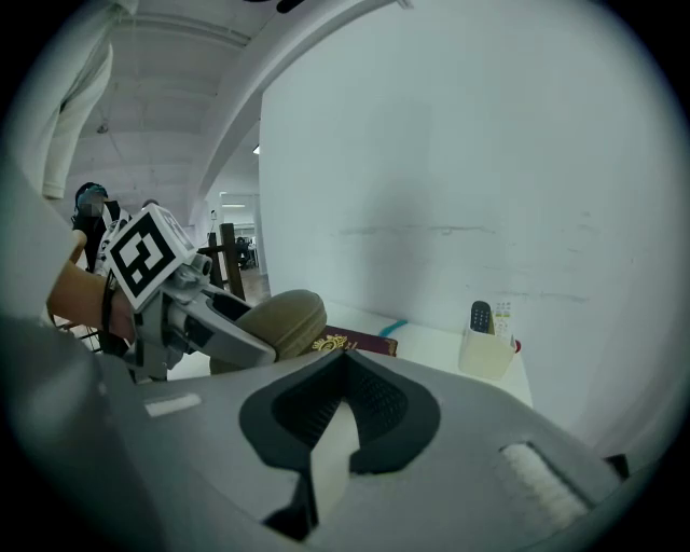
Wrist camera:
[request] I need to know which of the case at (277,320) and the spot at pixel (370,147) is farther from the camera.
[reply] the spot at pixel (370,147)
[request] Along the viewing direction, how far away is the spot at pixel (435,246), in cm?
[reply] 38.6 cm
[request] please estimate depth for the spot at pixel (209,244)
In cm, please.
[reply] 241.4 cm
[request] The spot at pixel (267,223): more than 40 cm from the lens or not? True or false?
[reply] true
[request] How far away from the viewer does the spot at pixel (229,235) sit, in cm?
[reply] 164.8 cm
